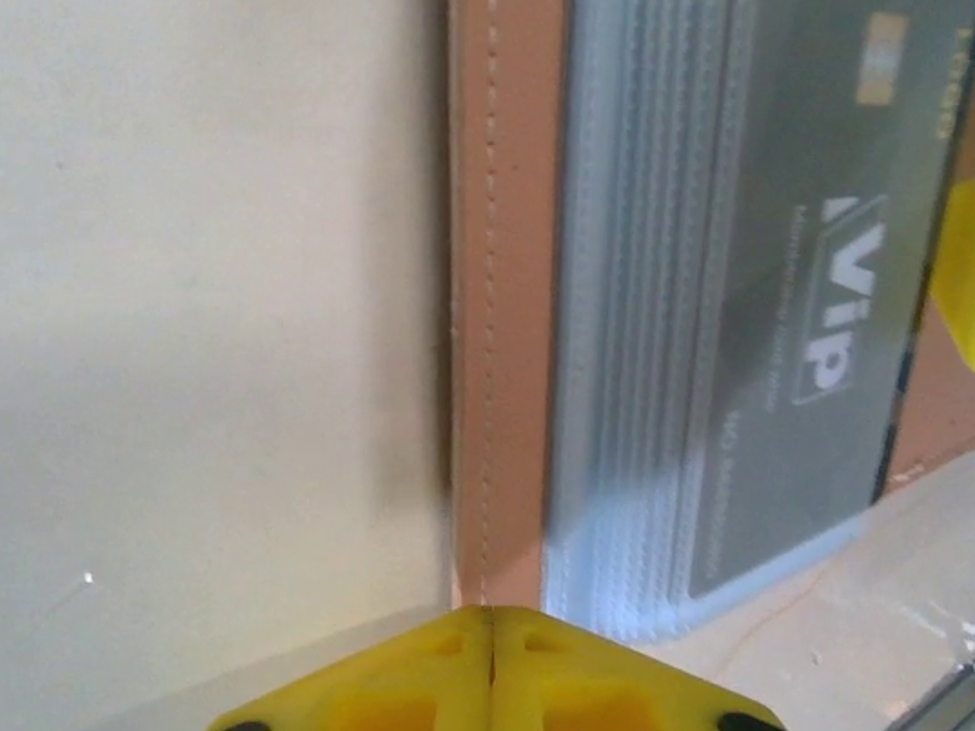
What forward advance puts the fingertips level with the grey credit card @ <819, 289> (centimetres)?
3.4
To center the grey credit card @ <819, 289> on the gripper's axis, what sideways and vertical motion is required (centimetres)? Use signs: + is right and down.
4.9, -3.7
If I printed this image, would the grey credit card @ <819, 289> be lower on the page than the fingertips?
no
